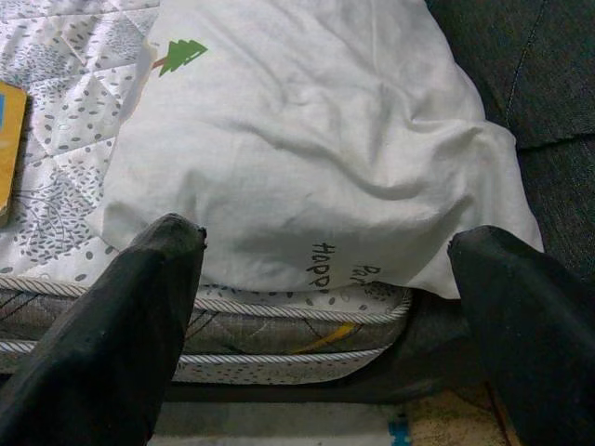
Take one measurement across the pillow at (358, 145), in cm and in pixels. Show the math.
Real size ≈ 31.0 cm
Edges: (118, 138), (513, 151)
Apparent size = √((513 - 118)² + (151 - 138)²) = 395 px
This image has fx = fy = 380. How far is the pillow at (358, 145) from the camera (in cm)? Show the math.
Distance = focal length × real size / apparent size = 380 × 31.0 / 395 = 29.8 cm
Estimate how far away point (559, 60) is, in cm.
29.0
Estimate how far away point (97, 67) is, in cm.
46.1
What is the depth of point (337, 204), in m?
0.278
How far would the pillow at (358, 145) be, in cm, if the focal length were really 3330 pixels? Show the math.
Distance = focal length × real size / apparent size = 3330 × 31.0 / 395 = 261.3 cm
